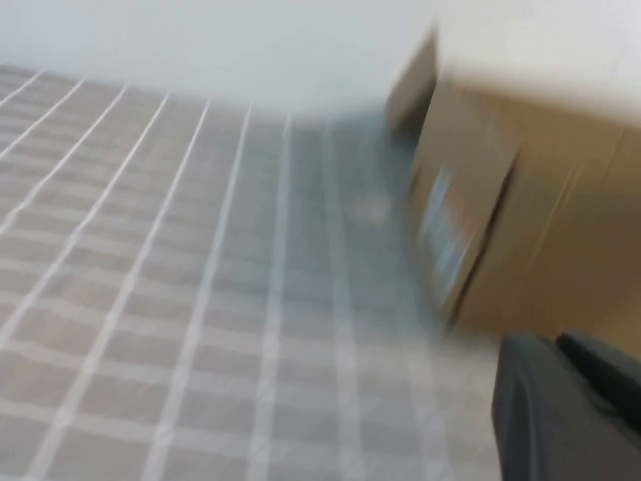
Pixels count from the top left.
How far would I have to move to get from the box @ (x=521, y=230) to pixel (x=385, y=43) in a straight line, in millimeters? 415 mm
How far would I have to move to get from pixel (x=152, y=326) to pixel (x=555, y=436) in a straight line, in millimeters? 321 mm
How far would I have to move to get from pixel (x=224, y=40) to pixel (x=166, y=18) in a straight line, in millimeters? 68 mm
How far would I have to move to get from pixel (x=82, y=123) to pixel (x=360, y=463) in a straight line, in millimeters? 470 mm
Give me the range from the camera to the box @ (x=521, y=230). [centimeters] 38.3 cm
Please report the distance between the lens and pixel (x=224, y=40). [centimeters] 71.3 cm
